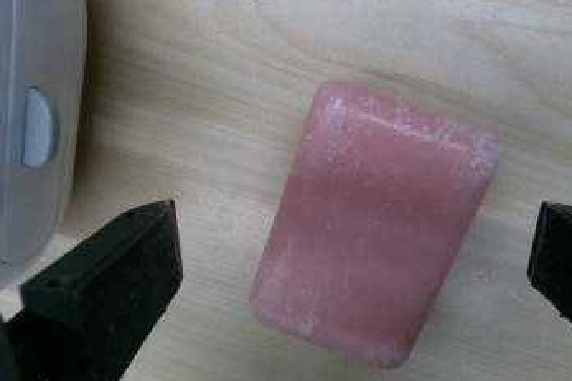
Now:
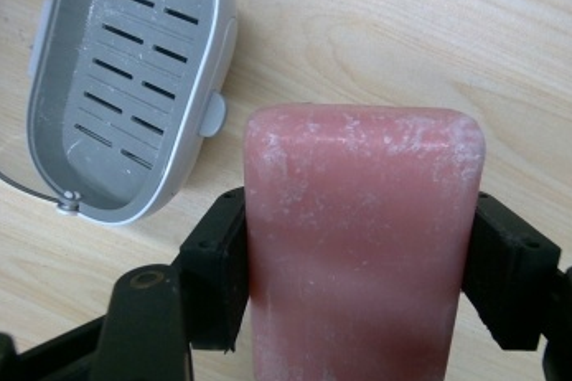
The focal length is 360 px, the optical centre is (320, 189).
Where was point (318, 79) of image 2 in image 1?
[241, 51]
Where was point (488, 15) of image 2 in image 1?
out of view
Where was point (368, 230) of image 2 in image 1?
moved
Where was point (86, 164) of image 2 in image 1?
out of view
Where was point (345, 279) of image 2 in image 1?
moved
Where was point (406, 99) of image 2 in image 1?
[379, 61]
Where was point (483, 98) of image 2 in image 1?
[508, 38]
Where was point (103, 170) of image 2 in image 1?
out of view
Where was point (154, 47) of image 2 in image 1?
out of view
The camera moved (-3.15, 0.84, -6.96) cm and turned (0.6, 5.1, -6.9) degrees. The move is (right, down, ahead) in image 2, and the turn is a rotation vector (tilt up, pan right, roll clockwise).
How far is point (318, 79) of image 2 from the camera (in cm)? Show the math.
Match in image 1: (241, 51)
Lens distortion: small
Corrected for the turn = (241, 51) rotated by (-0.6, -5.1, 6.9) degrees = (225, 42)
Disparity in x = 225 - 318 = -93 px
Pixels from centre = 225 - 320 = -95 px
Depth = (focal length * move right - pixels from centre * move ahead) / disparity = (360 * (-3.15) - (-95) * (-6.96)) / (-93) = (-1134 - 661.2) / (-93) = -1795.2 / (-93) = 19.3 cm
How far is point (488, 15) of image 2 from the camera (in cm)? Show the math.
Match in image 1: out of view, so can't triangulate
Depth by eye: about 17.9 cm
